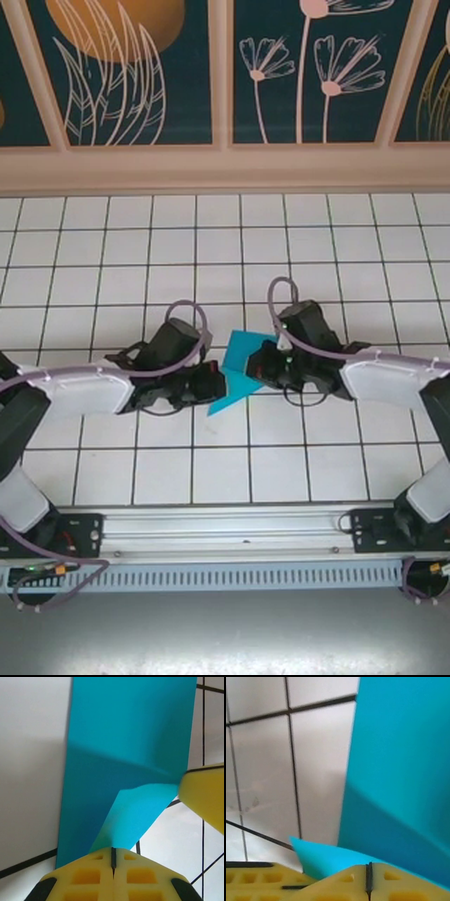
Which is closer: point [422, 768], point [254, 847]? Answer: Point [422, 768]
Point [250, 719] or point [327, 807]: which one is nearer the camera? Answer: Point [327, 807]
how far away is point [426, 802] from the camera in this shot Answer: Approx. 4.4 inches
